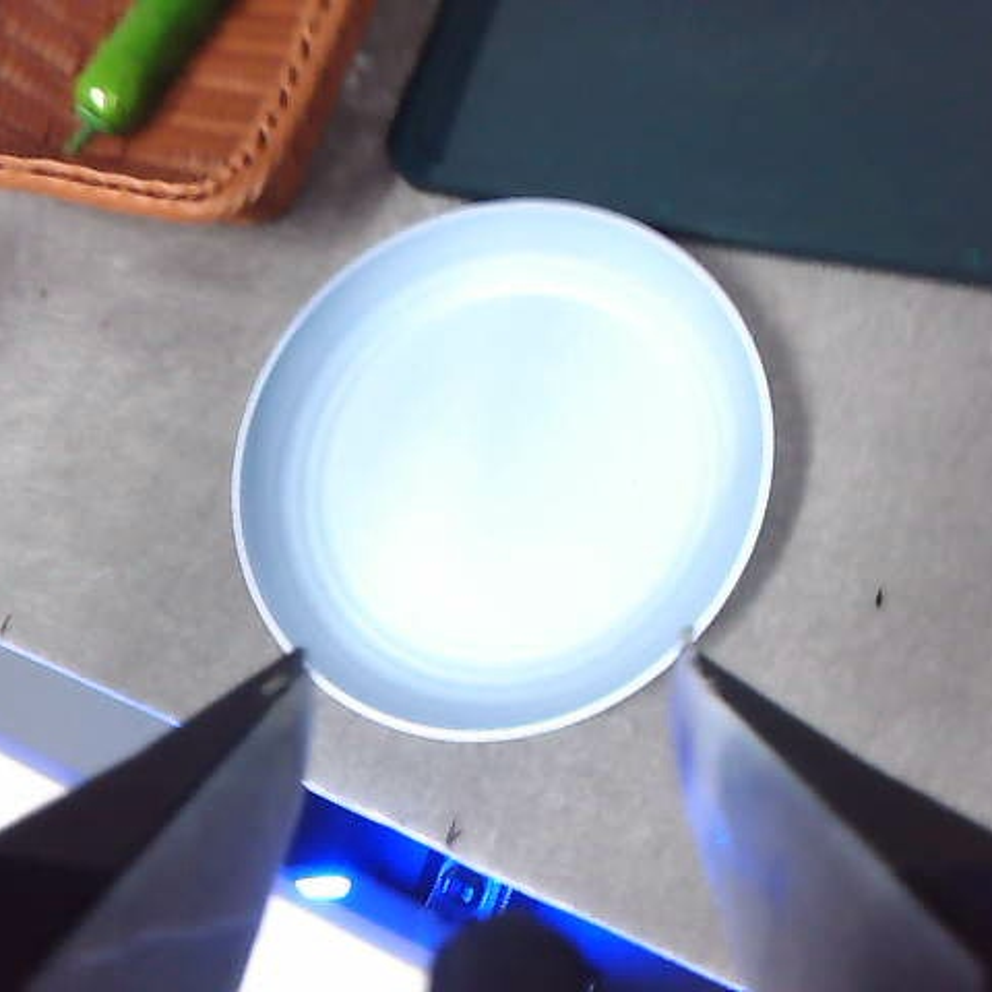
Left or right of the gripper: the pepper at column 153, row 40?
left
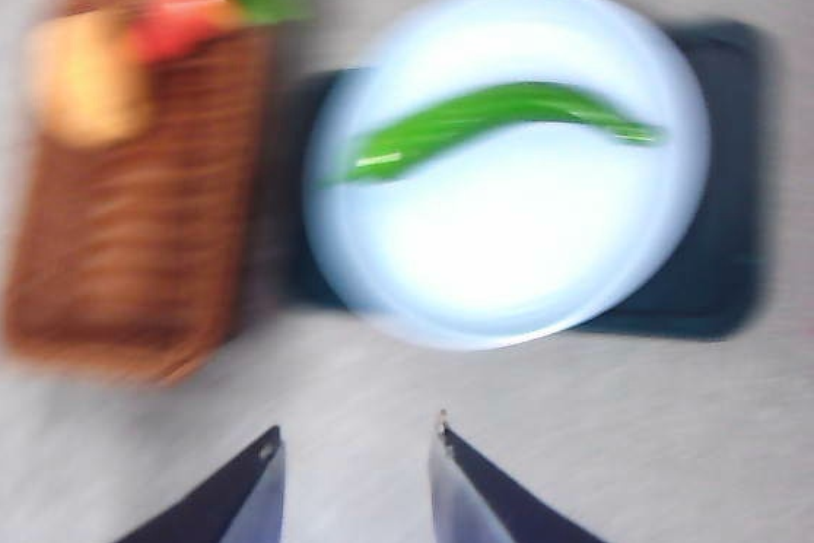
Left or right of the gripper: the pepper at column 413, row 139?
right
